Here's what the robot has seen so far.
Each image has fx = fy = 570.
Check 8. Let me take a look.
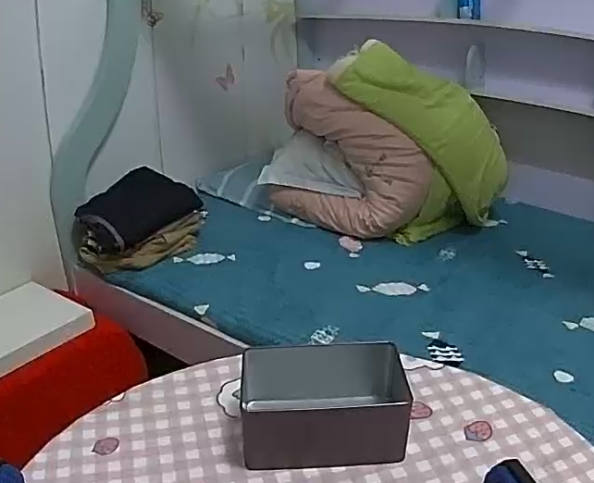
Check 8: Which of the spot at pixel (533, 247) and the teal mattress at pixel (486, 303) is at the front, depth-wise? The teal mattress at pixel (486, 303)
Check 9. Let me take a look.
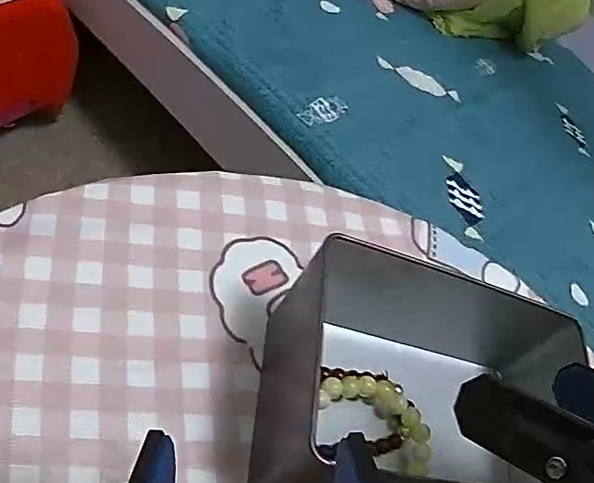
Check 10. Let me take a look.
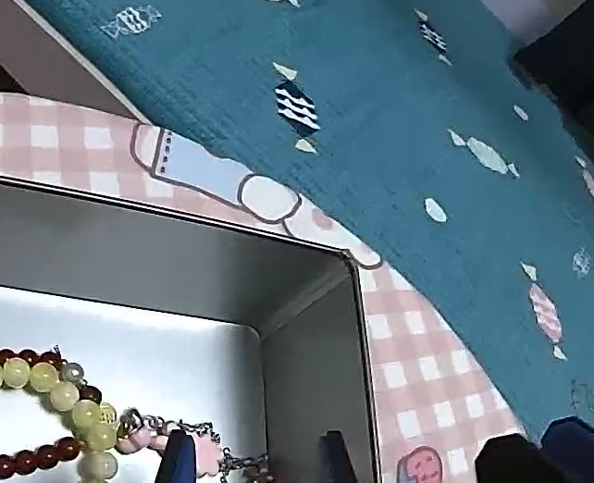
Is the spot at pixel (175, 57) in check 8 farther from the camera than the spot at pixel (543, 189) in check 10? Yes
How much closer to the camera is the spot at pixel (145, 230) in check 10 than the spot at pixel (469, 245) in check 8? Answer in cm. 142 cm
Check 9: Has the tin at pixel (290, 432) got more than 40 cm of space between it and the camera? No
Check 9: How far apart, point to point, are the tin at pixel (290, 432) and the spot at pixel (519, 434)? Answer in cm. About 9 cm
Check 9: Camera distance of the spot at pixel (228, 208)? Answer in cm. About 30 cm
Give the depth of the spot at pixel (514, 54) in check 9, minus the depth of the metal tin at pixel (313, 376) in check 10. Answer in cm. 111 cm
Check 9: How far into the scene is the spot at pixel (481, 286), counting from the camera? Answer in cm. About 24 cm
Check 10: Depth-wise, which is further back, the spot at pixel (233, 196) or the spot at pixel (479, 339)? The spot at pixel (479, 339)
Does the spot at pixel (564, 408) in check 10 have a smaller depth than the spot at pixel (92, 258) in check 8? Yes
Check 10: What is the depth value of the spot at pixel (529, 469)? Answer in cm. About 12 cm
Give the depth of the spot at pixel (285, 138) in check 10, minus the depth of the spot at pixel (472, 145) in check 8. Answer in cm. -85 cm
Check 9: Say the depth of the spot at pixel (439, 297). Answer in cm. About 25 cm
